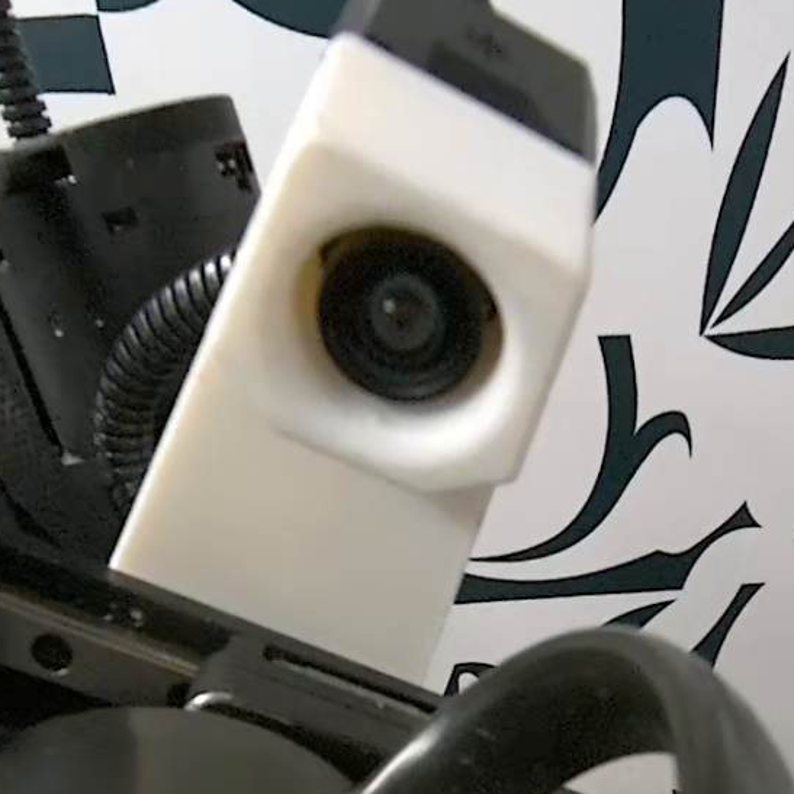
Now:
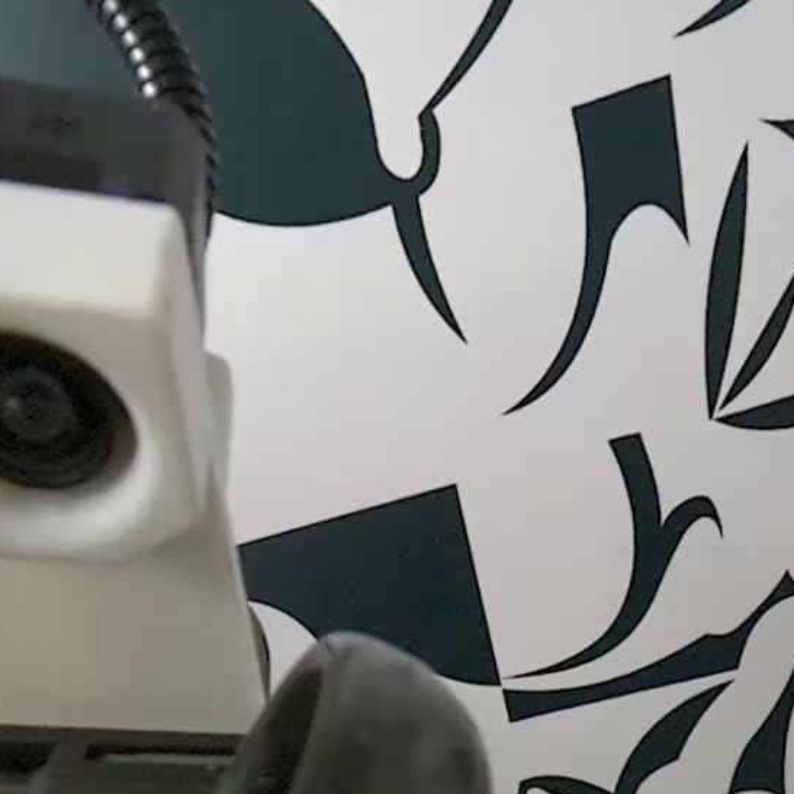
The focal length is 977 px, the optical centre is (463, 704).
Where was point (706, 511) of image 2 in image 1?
[679, 428]
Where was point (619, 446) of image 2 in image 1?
[607, 344]
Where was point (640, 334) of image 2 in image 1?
[648, 231]
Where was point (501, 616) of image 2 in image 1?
hidden
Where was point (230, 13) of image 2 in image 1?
out of view
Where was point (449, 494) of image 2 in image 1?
hidden
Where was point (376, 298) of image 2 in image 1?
hidden
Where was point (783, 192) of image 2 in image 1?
out of view
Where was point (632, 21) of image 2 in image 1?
out of view
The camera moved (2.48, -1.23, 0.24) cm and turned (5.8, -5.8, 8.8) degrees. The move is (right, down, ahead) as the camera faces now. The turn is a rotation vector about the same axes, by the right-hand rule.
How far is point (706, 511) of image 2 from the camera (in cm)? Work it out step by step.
Same point in image 1: (679, 428)
Lens distortion: small, but non-square pixels can throw off triangulation
Estimated depth ~ 63.7 cm
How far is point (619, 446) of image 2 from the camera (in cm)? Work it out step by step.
Same point in image 1: (607, 344)
Lens distortion: small, but non-square pixels can throw off triangulation
Estimated depth ~ 61.6 cm
